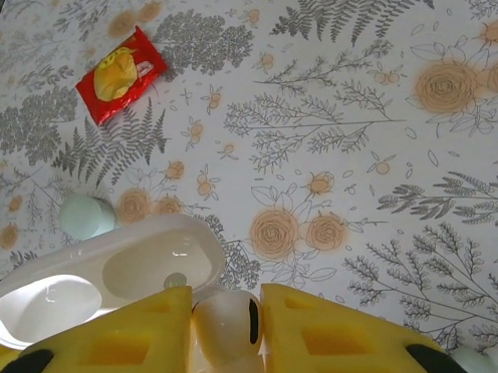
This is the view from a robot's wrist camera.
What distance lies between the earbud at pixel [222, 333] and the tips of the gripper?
Estimated at 0.3 in.

